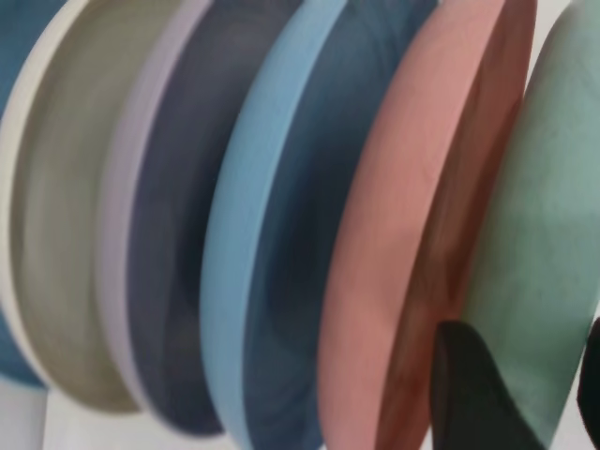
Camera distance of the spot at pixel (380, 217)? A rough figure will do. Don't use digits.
One hundred twenty-six millimetres
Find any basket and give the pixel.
Not found
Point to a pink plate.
(403, 234)
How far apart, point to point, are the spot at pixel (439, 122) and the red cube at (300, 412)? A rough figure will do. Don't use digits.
Not visible
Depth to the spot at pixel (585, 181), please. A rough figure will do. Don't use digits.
One hundred twenty-three millimetres
